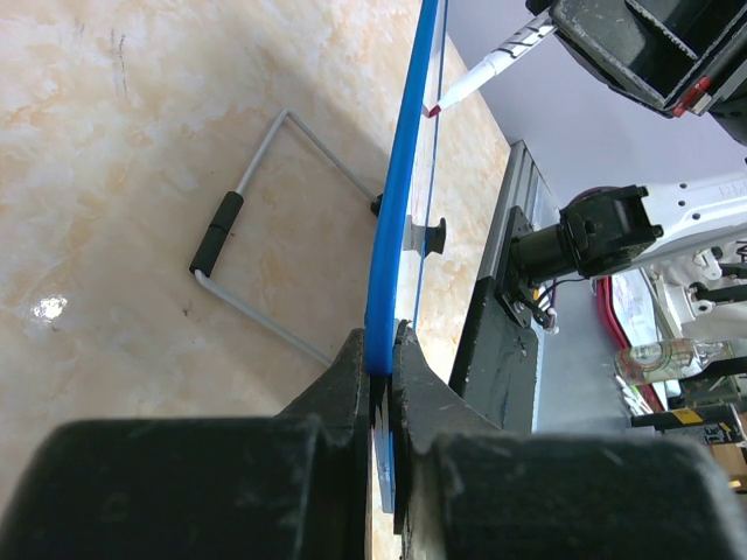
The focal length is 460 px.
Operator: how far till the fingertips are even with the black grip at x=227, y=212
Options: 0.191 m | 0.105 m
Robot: 0.105 m
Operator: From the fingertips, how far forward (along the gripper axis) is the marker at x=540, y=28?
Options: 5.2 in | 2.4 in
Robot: 5.2 in
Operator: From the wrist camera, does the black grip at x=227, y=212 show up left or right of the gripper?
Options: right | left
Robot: left
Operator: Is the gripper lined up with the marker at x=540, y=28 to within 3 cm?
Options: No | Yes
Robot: No
